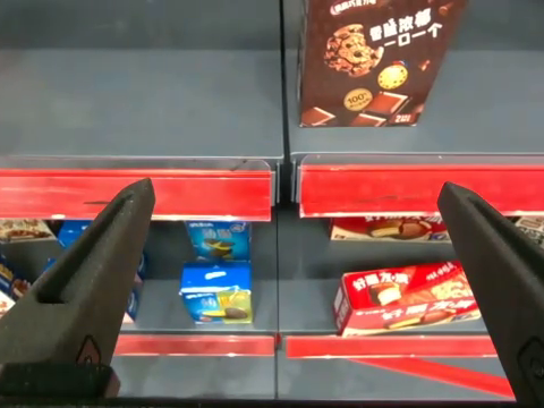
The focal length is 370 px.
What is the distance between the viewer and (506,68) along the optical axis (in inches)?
12.70

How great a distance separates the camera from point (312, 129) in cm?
28.4

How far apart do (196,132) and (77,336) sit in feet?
0.751

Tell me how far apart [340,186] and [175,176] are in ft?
0.392

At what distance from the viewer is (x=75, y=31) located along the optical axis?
36.3 centimetres

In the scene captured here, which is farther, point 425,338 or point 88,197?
point 425,338

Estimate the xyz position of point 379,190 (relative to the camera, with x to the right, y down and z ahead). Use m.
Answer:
(0.078, -0.010, 0.270)

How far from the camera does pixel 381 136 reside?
0.278m

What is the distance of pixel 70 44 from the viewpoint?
350 mm

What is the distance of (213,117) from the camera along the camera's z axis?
0.965 feet

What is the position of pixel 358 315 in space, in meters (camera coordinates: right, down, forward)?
(0.119, 0.154, 0.514)

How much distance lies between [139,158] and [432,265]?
441 millimetres

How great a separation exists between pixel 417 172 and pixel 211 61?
0.675 feet

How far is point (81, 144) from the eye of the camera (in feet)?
0.908

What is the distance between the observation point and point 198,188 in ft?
0.883

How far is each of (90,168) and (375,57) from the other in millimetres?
216

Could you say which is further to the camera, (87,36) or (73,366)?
(87,36)

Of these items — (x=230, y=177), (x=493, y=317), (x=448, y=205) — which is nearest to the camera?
(x=493, y=317)

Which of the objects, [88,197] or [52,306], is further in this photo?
[88,197]

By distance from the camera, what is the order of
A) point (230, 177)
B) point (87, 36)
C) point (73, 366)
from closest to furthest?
point (73, 366), point (230, 177), point (87, 36)

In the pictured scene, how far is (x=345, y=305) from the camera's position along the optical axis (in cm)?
53.7

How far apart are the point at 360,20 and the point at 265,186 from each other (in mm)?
123

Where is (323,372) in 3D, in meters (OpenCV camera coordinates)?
(0.112, 0.368, 0.812)
